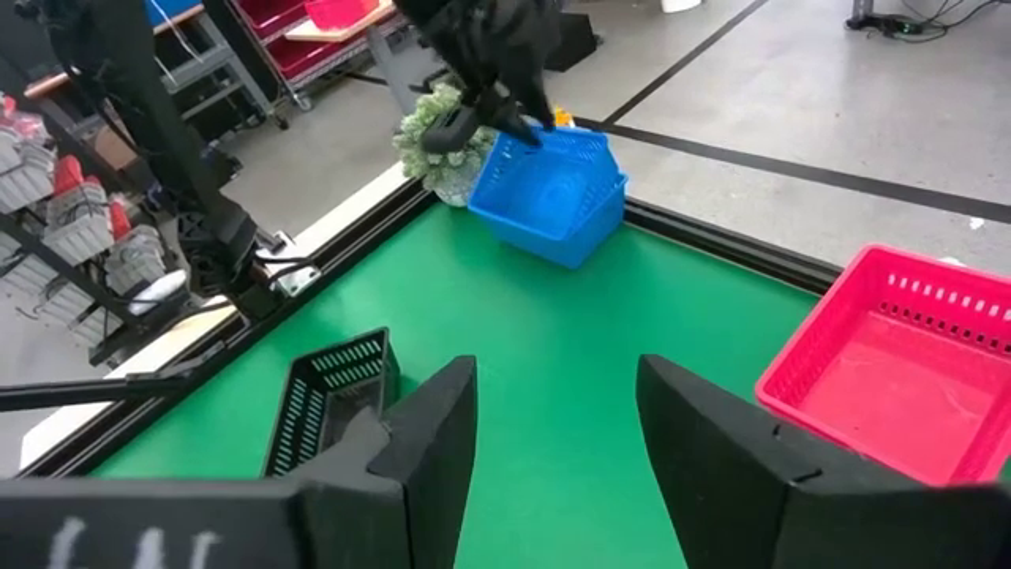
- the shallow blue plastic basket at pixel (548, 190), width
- roughly 6.7in
